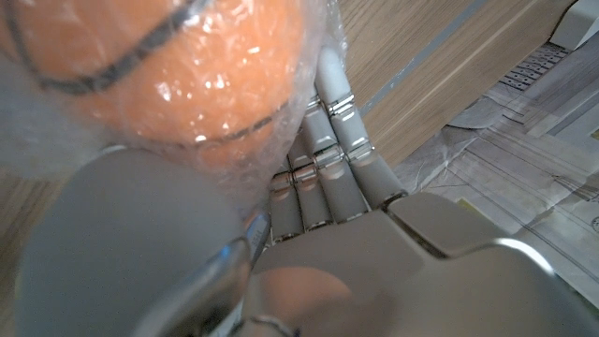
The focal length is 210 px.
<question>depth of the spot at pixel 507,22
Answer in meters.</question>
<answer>About 0.257 meters.</answer>
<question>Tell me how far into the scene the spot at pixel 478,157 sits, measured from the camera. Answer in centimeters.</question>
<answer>About 41.9 centimeters.</answer>
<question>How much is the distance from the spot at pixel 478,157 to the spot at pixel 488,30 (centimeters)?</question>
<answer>About 25.3 centimeters.</answer>
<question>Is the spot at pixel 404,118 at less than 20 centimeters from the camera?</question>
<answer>No.</answer>
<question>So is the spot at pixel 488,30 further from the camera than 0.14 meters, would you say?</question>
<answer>Yes.</answer>
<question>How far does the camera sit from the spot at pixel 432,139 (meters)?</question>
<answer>About 0.390 meters.</answer>
